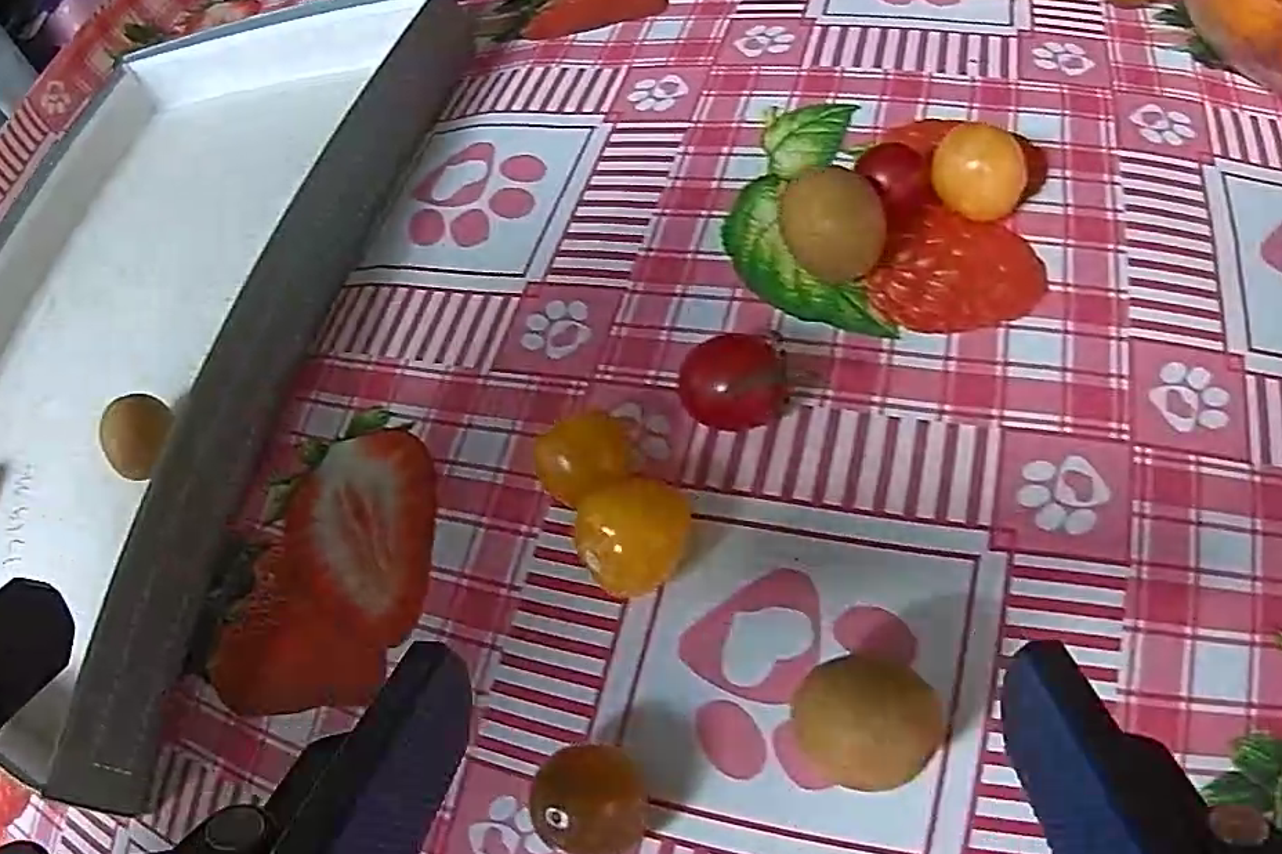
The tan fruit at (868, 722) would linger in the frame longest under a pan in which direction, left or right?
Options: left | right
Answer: right
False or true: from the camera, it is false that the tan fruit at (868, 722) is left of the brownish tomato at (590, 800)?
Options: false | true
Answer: true
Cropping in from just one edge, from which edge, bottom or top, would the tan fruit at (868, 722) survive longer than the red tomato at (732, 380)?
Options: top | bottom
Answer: top
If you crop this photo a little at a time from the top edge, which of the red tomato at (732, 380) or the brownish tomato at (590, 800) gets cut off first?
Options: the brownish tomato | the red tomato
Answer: the red tomato
